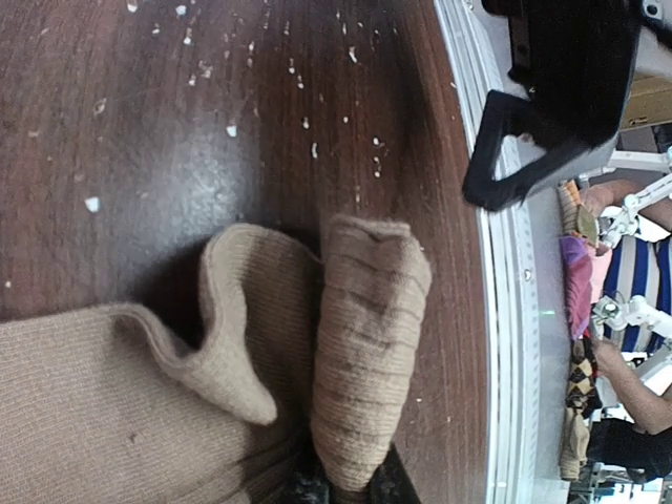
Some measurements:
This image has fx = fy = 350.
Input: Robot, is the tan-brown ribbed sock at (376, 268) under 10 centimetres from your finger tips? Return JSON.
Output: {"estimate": true}
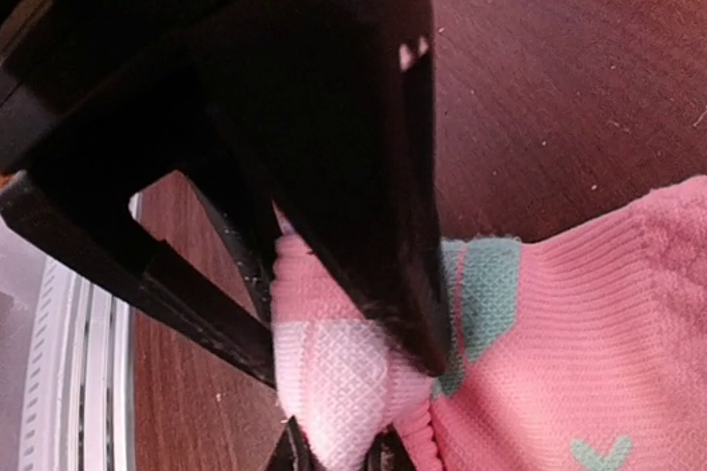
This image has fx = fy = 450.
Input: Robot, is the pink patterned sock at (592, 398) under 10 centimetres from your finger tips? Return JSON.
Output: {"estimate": true}
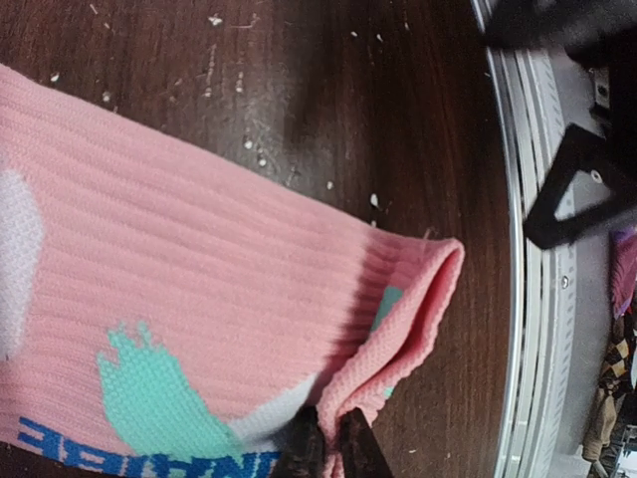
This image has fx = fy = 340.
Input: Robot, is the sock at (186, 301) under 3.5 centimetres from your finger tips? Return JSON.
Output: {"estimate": false}
